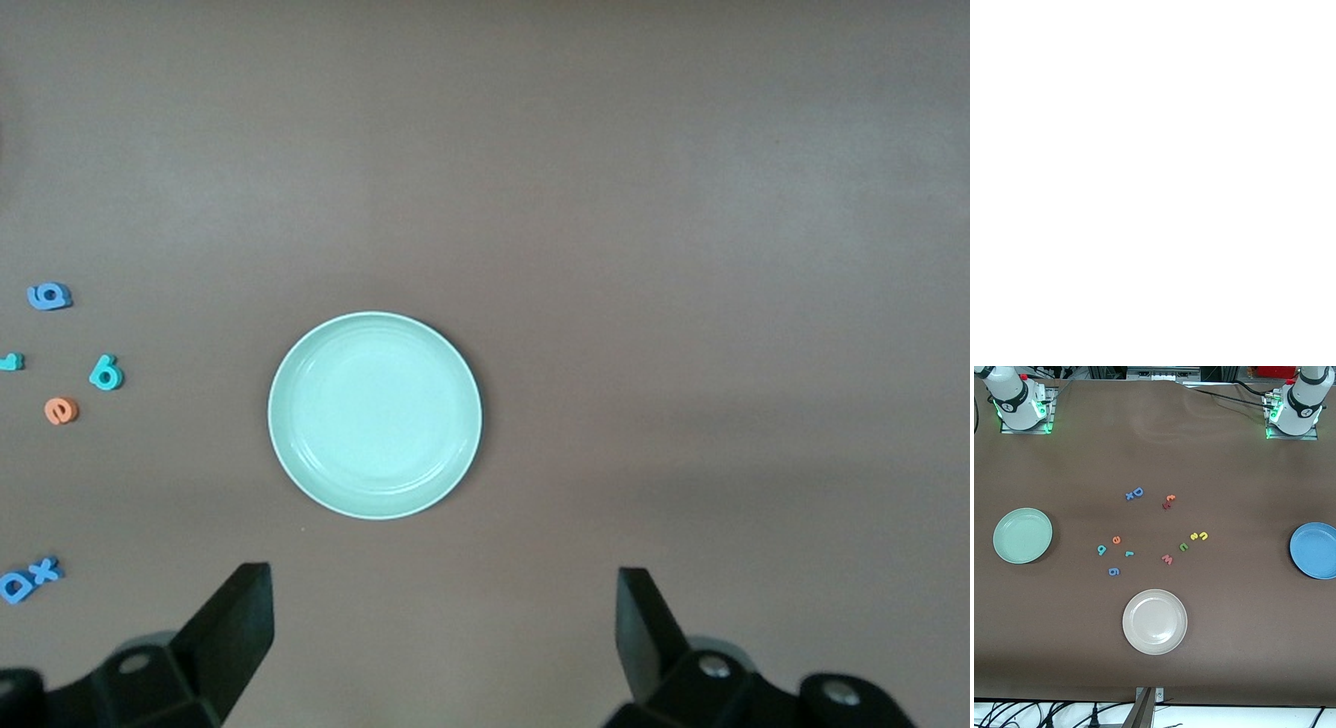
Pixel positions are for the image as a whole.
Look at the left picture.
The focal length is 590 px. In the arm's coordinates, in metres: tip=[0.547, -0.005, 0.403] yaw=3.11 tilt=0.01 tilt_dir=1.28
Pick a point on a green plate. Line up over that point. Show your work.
Green plate: at (375, 414)
Where the gripper would land: (474, 375)
Error right in the picture ≈ -0.096 m
Error up in the picture ≈ -0.036 m
Picture right, in the arm's axes = (cos(yaw), sin(yaw)) = (cos(3.11), sin(3.11)) = (-1.000, 0.032)
Picture up, in the arm's axes = (-sin(yaw), cos(yaw)) = (-0.032, -1.000)
Move = error right * picture right + error up * picture up = -0.096 * (-1.000, 0.032) + (-0.036) * (-0.032, -1.000) = (0.097, 0.033) m
Goal = tip + move = (0.547, -0.005) + (0.097, 0.033) = (0.644, 0.028) m
Distance to move = sqrt(0.097^2 + 0.033^2) = 0.102 m
Already lined up (within 0.02 m)? 0.102 >= 0.02, so no
